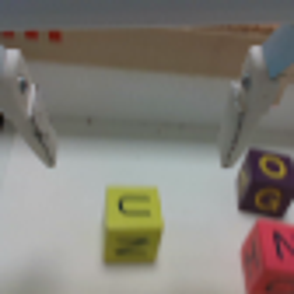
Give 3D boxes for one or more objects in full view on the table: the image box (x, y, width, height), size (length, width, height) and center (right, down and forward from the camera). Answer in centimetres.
yellow letter cube: [105, 186, 59, 76]; [3.5, 3.5, 3.7]; [-1.1, 5.2, 24.1] cm

